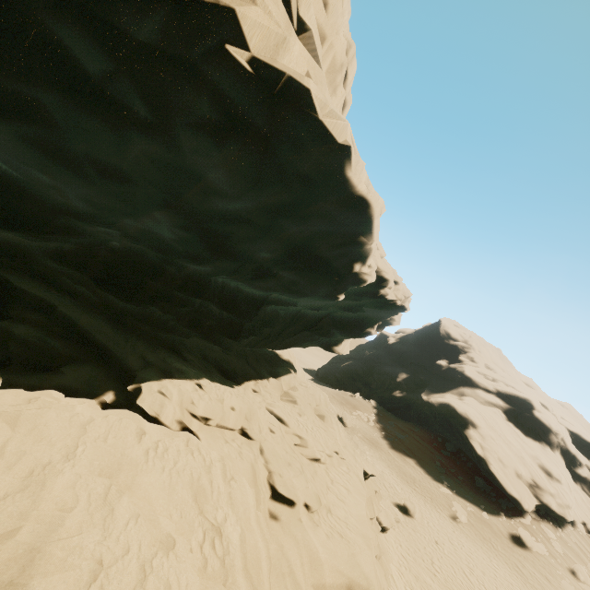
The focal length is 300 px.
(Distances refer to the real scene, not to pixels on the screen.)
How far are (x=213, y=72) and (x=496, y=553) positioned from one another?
34827mm

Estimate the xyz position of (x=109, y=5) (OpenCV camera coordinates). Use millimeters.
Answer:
(-2090, -3261, 3318)

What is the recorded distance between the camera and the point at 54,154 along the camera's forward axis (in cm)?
496

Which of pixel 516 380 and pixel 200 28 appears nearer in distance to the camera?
pixel 200 28

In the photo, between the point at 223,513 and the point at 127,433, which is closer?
the point at 223,513

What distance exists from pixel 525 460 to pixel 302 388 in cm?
3040

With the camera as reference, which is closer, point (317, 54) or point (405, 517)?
point (317, 54)

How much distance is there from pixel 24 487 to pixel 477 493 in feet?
125

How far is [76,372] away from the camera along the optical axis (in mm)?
9539

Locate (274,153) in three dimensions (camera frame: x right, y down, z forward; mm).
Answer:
(-327, -2228, 4645)

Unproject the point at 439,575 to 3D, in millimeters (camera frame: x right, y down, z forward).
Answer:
(8719, 16965, 17828)

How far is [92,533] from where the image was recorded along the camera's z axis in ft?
11.6

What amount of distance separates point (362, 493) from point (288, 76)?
13.5m

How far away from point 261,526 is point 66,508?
3.21 metres

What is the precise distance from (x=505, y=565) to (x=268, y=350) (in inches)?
954

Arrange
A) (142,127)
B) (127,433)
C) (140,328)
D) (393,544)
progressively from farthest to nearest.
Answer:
(393,544) > (140,328) > (127,433) > (142,127)

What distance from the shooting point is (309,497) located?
927 cm

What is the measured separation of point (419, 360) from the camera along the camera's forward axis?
52.1 m

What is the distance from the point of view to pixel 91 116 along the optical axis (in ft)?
13.6

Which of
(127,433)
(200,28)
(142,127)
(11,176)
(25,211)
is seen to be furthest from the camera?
(25,211)

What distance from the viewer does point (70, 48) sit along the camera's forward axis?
3633 mm

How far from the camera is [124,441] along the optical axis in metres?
5.21

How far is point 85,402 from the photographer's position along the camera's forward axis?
6.59 meters
